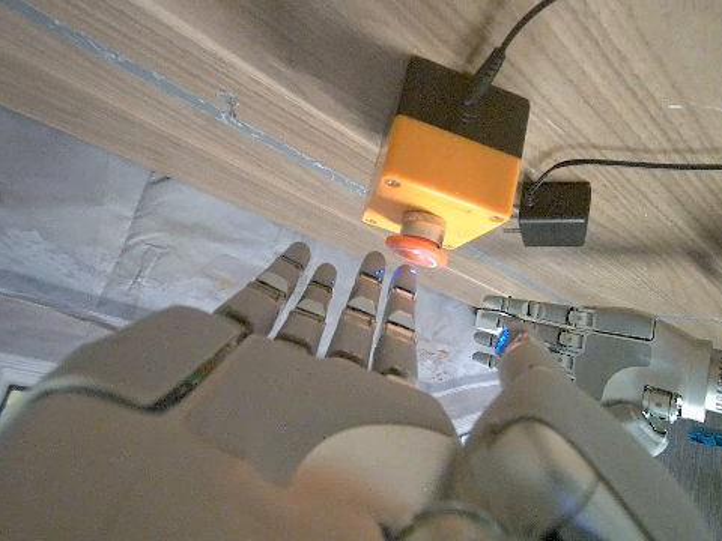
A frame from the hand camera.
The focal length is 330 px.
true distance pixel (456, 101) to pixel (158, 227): 470 mm
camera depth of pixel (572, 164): 217 mm
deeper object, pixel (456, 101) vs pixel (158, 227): pixel (158, 227)
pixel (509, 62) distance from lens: 166 mm
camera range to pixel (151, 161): 456 mm
